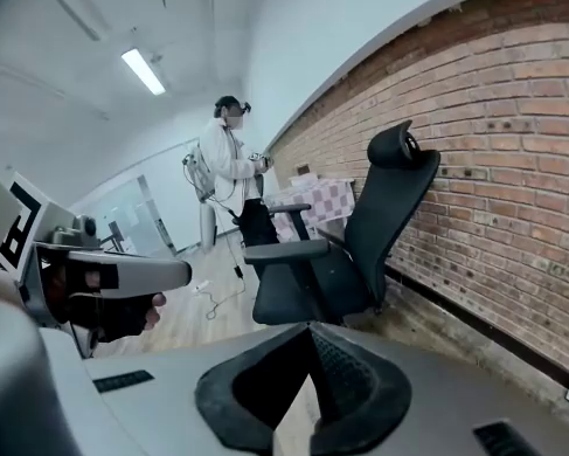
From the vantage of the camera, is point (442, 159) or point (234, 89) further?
point (234, 89)

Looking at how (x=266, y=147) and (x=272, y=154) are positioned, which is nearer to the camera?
(x=266, y=147)

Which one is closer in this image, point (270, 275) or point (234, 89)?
point (270, 275)

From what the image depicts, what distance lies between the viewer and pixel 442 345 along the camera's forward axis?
0.553m

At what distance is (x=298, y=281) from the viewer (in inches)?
19.69

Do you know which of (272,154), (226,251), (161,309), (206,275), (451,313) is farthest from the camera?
(272,154)

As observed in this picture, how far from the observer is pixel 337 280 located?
72.7cm

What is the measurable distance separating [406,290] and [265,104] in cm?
262.5

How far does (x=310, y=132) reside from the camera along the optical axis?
1.623 meters

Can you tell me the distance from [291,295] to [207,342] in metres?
0.981

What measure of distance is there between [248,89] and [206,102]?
100.0 centimetres

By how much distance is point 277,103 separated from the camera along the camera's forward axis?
175.3 cm

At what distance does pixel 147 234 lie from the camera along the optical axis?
404.6 centimetres

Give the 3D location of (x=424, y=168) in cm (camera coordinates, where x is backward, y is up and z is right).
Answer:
(-43.6, 19.4, 43.1)

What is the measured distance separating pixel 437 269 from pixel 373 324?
0.490 metres

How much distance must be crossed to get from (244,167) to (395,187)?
0.923 metres

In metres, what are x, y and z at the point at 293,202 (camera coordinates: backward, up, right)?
(-1.147, 0.165, 0.060)

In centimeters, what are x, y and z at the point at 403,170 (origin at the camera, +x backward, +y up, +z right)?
(-55.3, 22.4, 43.8)

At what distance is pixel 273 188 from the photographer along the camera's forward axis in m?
3.770

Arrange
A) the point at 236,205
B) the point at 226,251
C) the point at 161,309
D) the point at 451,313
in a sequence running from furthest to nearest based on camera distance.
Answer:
the point at 226,251
the point at 161,309
the point at 236,205
the point at 451,313

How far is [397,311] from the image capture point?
34.14 inches

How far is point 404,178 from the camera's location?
0.533m

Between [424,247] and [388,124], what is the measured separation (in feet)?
2.324
